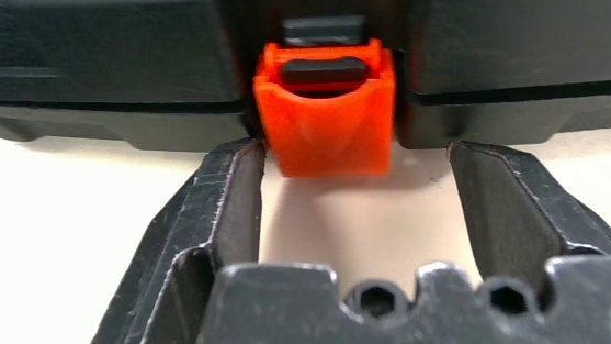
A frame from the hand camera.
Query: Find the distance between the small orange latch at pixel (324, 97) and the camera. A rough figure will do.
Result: 3 inches
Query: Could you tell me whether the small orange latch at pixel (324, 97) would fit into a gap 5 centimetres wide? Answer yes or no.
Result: Yes
